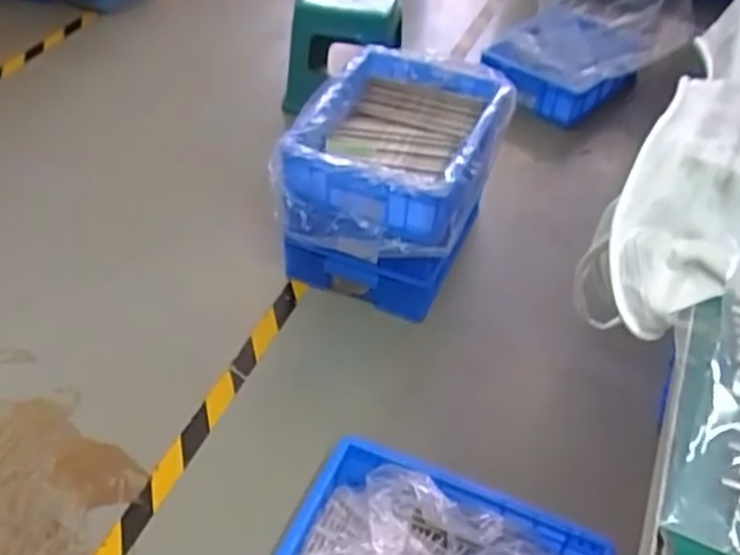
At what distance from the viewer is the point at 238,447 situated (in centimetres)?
161.1

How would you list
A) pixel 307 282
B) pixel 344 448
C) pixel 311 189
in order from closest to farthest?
pixel 344 448 < pixel 311 189 < pixel 307 282

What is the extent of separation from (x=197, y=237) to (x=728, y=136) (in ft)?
4.67

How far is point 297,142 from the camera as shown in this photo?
124.0cm

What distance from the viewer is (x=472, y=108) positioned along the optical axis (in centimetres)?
135.3

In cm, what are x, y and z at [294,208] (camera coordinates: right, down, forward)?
(-12.6, -11.4, 124.4)

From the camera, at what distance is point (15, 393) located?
49.05 inches

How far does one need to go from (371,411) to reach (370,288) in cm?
34.7

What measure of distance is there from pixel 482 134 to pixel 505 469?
719mm

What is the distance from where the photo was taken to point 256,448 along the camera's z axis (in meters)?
1.62

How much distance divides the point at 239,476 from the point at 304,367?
294mm

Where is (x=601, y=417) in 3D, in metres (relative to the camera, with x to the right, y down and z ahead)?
(0.445, 0.269, 1.454)

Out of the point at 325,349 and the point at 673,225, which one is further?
the point at 325,349

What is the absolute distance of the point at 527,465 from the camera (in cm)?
155.4

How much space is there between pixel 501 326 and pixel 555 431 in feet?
0.85

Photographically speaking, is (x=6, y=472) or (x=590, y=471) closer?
(x=6, y=472)

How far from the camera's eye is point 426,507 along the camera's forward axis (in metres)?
0.91

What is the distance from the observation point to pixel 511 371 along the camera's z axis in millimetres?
1468

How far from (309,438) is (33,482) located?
0.61m

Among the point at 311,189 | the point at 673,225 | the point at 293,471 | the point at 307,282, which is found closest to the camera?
the point at 673,225

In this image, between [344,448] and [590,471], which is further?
[590,471]

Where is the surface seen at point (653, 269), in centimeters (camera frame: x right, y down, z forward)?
(16.7, -0.5, 44.5)

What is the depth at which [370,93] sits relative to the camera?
136.1 centimetres
